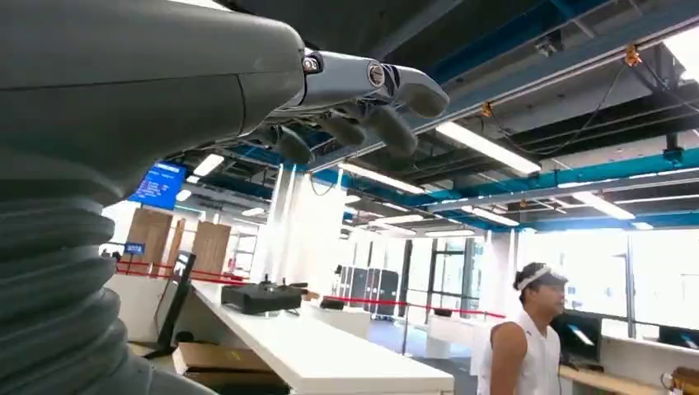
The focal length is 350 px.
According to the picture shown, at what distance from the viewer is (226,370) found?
70.5 centimetres

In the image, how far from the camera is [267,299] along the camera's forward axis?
2.581 feet

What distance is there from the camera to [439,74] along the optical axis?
8.787 feet

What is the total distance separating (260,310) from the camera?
2.550 feet
